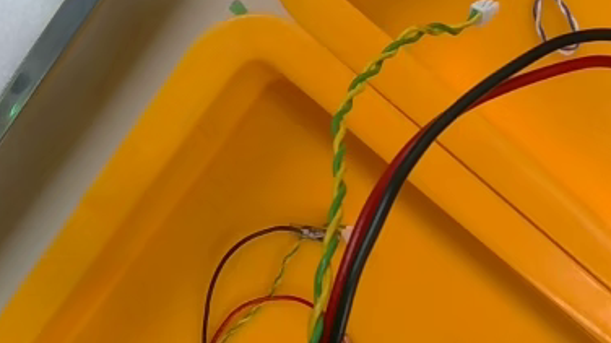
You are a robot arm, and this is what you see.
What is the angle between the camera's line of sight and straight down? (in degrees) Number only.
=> 11
